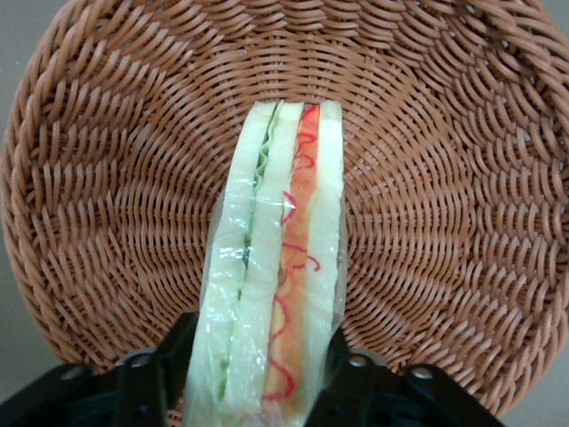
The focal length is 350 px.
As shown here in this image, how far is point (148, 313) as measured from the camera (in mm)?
226

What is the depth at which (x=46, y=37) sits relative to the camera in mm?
151

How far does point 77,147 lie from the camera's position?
184 millimetres

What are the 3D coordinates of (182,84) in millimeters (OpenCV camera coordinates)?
(-59, -75, 193)

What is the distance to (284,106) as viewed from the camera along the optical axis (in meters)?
0.174

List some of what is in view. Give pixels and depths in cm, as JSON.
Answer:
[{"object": "woven basket", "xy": [106, 177], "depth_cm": 20.3}, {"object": "sandwich", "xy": [275, 266], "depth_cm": 13.0}]

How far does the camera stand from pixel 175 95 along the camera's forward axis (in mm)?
194

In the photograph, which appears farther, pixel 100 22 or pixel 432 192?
pixel 432 192

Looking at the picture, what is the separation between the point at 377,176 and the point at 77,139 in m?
0.165

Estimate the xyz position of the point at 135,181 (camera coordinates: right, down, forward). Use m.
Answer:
(-0.092, -0.023, 0.208)

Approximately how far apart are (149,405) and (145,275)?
147 millimetres

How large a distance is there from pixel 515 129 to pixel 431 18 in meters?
0.066

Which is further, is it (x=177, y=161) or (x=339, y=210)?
(x=177, y=161)

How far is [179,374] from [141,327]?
0.354 ft

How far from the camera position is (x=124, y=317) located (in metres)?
0.216

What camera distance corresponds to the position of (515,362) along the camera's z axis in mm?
176

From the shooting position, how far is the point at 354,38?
0.604ft

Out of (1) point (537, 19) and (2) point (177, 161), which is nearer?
(1) point (537, 19)
